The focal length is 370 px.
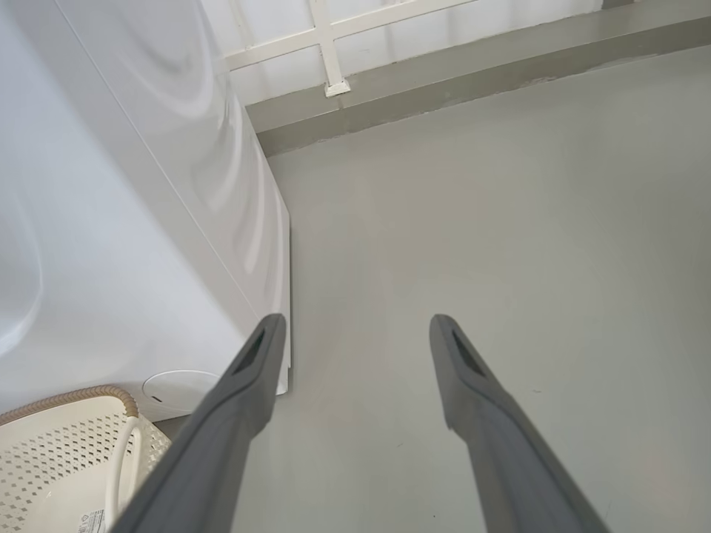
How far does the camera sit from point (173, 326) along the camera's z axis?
0.370m

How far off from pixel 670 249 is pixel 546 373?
12.22 inches

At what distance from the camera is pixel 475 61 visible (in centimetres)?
109.0

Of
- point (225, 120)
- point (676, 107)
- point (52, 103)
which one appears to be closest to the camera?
point (52, 103)

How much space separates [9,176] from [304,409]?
404 mm

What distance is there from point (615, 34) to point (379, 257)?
0.946m

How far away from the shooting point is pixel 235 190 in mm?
498

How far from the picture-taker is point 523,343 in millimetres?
505

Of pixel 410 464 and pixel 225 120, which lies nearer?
pixel 410 464

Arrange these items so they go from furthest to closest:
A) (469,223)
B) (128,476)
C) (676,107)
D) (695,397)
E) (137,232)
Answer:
(676,107)
(469,223)
(695,397)
(128,476)
(137,232)

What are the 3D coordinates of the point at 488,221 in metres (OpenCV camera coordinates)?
(0.251, -0.084, 0.703)

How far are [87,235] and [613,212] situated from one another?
0.767 metres

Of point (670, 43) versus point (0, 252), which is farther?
point (670, 43)

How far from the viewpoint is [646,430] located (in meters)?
0.395

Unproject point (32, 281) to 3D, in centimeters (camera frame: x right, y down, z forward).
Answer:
(-29.2, 1.3, 31.4)

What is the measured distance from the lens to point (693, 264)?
53.9 centimetres

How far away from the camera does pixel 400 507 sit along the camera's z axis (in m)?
0.387

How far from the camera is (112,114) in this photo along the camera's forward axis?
0.265 meters

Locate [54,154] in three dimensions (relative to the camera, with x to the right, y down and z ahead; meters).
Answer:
(-0.205, -0.077, 0.243)

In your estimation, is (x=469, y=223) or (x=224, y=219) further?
(x=469, y=223)

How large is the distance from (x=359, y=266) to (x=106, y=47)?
0.487m

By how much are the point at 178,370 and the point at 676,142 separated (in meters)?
1.003

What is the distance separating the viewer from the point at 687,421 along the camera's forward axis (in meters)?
0.392
